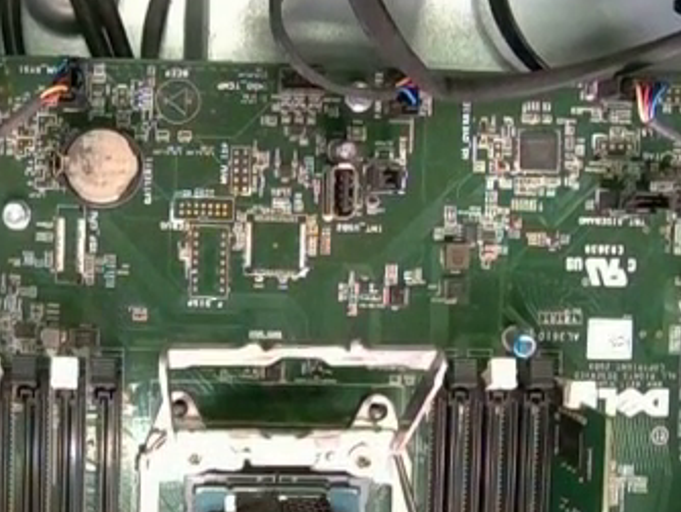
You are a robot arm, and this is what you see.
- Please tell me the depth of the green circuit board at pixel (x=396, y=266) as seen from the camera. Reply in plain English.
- About 23.2 centimetres.
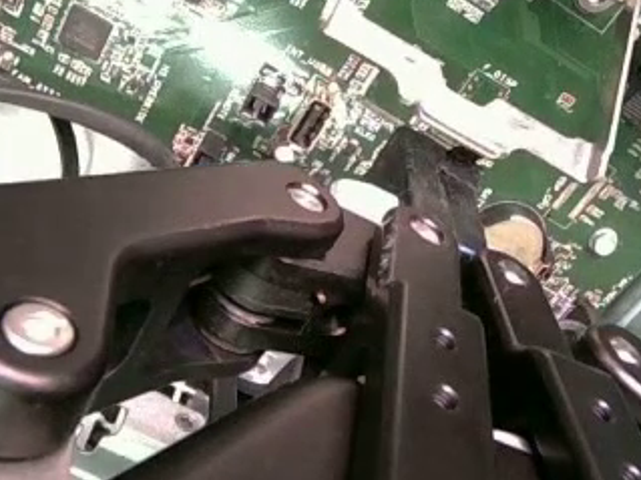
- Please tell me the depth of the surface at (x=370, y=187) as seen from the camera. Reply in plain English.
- About 14.4 centimetres.
